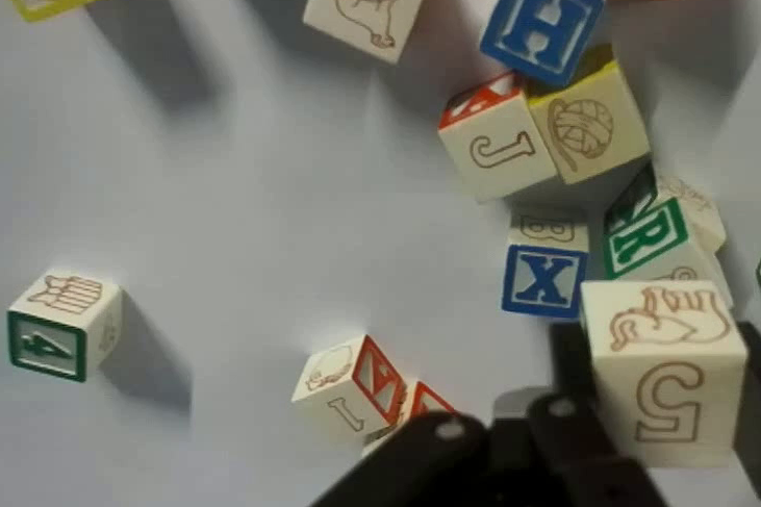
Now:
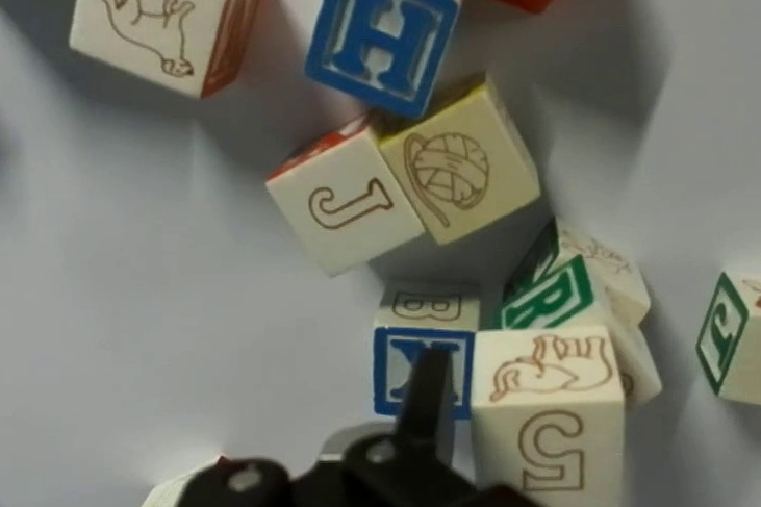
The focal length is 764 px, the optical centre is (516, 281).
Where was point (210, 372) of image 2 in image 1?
[365, 268]
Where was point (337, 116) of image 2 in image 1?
[487, 73]
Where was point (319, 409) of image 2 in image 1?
[447, 303]
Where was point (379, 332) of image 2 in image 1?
[512, 248]
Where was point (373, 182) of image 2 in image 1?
[521, 134]
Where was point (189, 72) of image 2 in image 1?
[391, 44]
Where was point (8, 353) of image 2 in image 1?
[209, 245]
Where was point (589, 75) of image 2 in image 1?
[694, 50]
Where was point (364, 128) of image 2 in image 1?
[518, 91]
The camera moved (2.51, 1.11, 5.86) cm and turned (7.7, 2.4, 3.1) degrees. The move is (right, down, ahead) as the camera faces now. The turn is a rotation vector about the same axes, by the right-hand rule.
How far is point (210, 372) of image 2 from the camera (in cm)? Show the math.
Same point in image 1: (365, 268)
Lens distortion: small
Corrected for the turn = (365, 268) rotated by (-7.7, -2.4, -3.1) degrees = (332, 381)
Parallax in x = 332 - 210 = 122 px
Pixels from centre = 332 - 516 = -184 px
Depth = (focal length * move right - pixels from centre * move ahead) / parallax = (764 * 2.51 - (-184) * 5.86) / 122 = (1917.64 - (-1078.24)) / 122 = 2995.88 / 122 = 24.6 cm
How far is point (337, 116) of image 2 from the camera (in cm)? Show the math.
Same point in image 1: (487, 73)
Lens distortion: small
Corrected for the turn = (487, 73) rotated by (-7.7, -2.4, -3.1) degrees = (448, 182)
Parallax in x = 448 - 337 = 111 px
Pixels from centre = 448 - 516 = -68 px
Depth = (focal length * move right - pixels from centre * move ahead) / parallax = (764 * 2.51 - (-68) * 5.86) / 111 = (1917.64 - (-398.48)) / 111 = 2316.12 / 111 = 20.9 cm
